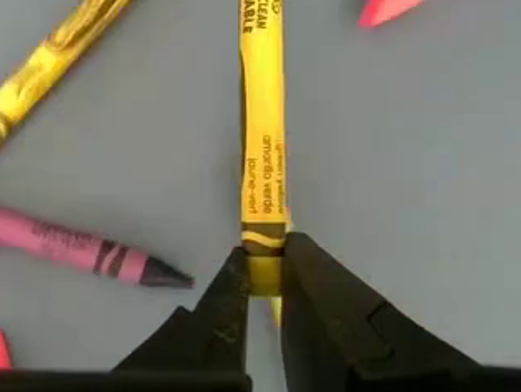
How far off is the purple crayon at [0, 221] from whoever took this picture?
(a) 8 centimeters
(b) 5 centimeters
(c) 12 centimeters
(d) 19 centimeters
(c)
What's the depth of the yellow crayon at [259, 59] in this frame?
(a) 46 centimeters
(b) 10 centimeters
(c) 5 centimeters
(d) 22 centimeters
(b)
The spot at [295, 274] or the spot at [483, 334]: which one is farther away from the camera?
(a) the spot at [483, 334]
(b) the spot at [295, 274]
(a)
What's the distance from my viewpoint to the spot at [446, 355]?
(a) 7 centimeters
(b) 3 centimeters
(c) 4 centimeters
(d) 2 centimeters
(a)
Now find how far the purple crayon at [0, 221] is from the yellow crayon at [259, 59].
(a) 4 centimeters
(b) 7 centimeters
(b)
